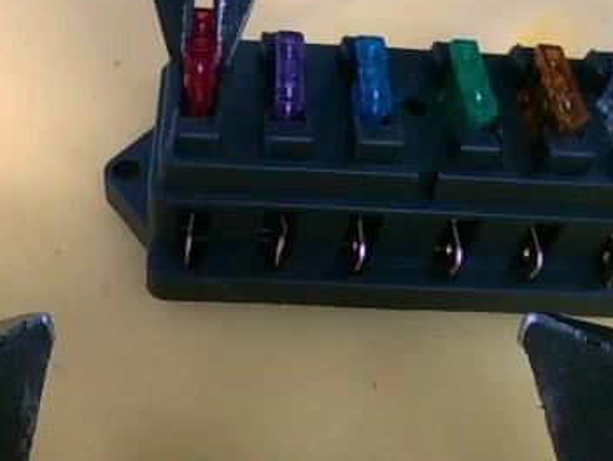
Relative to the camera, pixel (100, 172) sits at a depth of 6.2 inches.
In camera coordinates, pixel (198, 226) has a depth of 5.4 inches.
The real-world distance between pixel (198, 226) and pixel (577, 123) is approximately 2.9 inches.
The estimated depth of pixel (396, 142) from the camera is 5.1 inches.
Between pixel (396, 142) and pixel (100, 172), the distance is 2.7 inches.
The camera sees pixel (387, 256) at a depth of 5.8 inches.
